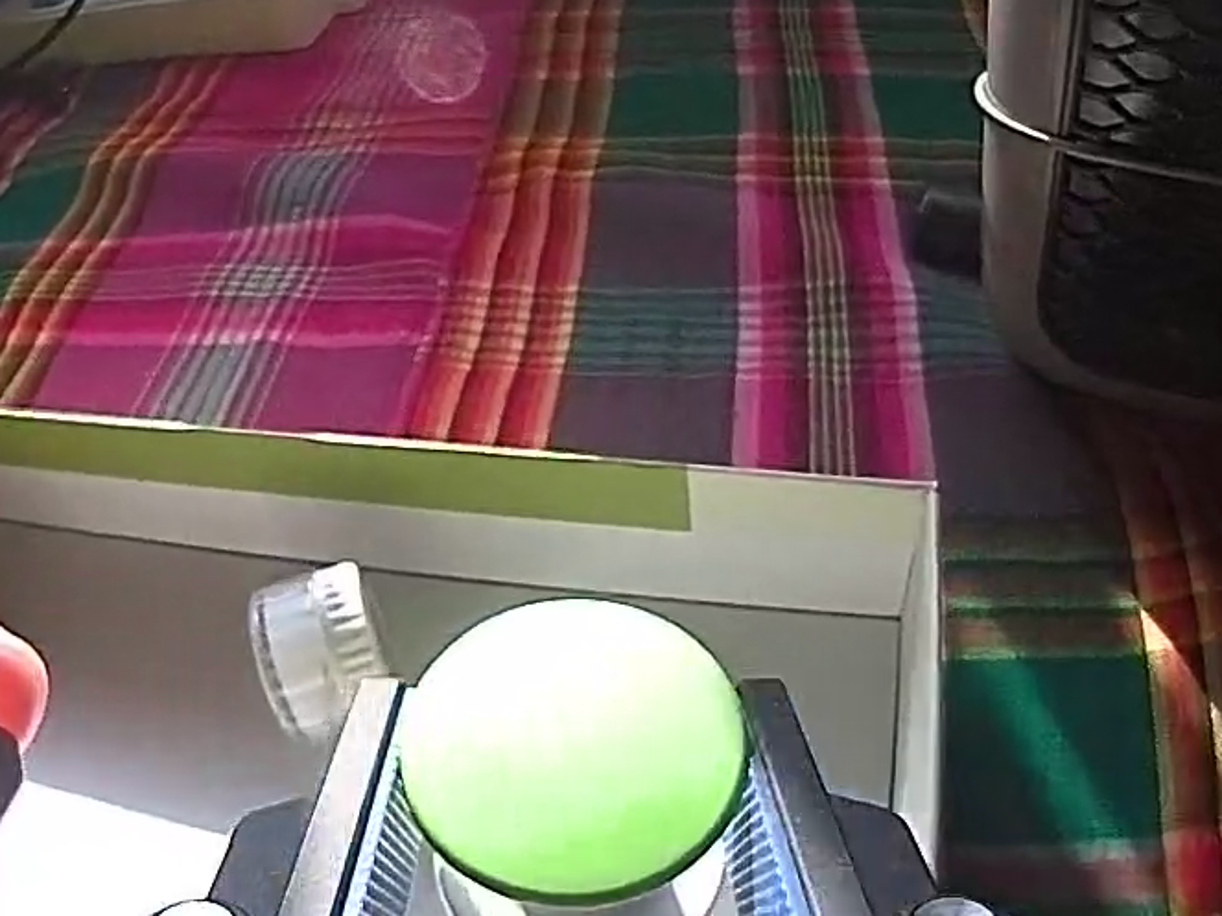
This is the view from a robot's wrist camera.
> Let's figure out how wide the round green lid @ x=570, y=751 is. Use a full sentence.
Measured across, the round green lid @ x=570, y=751 comes to 3.3cm.
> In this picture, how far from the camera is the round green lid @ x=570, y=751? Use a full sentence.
From the viewpoint of this photo, the round green lid @ x=570, y=751 is 10.3cm away.
